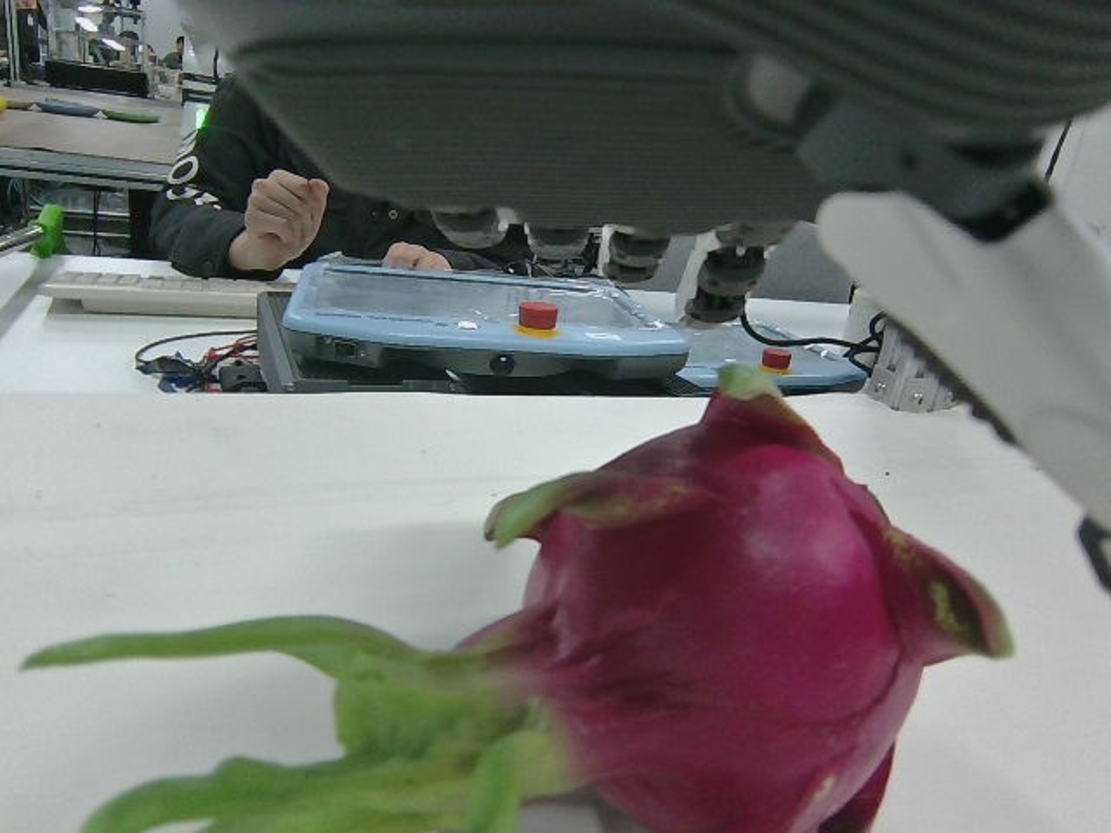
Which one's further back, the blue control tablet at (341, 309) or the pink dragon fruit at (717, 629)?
blue control tablet
